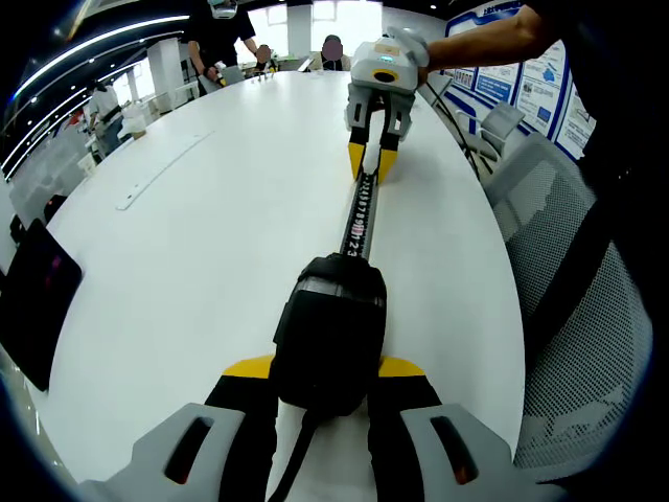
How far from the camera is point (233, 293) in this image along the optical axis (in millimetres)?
180

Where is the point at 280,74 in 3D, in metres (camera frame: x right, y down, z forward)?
(-0.358, -1.332, 1.193)

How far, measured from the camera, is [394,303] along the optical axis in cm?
18.0

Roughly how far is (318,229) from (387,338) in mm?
127

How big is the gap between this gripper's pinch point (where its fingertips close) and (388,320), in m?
0.072

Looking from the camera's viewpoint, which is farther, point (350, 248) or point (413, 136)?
point (413, 136)

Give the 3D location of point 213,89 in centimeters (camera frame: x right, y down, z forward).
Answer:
(-73.6, -105.9, 96.3)

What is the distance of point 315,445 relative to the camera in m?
0.110

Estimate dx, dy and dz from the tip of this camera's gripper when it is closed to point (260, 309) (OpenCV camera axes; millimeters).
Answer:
(-60, -14, 58)

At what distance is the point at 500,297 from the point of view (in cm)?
18.2

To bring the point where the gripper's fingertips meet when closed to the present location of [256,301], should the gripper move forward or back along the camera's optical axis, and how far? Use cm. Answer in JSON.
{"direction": "forward", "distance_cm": 6.2}

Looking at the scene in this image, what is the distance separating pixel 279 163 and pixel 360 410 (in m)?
0.323

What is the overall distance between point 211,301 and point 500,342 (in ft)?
0.899

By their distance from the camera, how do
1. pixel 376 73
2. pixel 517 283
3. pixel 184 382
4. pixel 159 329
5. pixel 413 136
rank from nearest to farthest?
pixel 184 382 < pixel 159 329 < pixel 376 73 < pixel 517 283 < pixel 413 136

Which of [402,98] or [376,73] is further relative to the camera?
[402,98]

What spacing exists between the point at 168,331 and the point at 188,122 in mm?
695

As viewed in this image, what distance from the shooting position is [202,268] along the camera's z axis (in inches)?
7.64

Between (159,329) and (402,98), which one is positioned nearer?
(159,329)

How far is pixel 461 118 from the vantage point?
236.9 cm

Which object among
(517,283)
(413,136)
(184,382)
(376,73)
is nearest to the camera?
(184,382)

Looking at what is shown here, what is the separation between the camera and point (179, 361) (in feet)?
0.453

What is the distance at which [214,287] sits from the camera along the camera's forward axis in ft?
0.600

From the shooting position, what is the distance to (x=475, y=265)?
207 mm

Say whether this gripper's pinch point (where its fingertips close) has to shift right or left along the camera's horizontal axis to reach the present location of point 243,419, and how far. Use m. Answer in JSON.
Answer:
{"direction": "left", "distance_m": 0.032}

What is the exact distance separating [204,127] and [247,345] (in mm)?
593

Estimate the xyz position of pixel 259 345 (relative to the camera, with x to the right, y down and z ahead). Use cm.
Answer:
(-5.4, 7.0, 15.5)

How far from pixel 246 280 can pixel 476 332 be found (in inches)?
8.56
